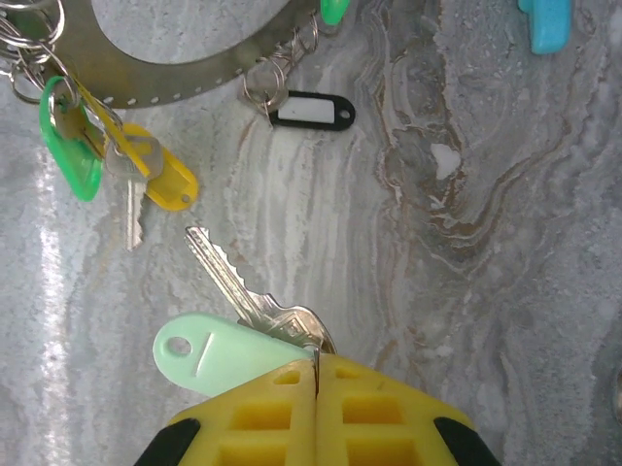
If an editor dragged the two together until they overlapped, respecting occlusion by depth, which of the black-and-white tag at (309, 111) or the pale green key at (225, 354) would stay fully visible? the pale green key
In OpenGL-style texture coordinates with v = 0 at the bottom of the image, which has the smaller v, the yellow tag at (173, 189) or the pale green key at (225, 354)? the pale green key
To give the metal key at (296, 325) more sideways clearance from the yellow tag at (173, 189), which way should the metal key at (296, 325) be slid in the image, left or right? right
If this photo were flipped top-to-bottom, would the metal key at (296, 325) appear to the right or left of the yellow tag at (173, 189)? right
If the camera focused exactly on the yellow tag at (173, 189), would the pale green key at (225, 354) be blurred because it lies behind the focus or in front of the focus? in front of the focus
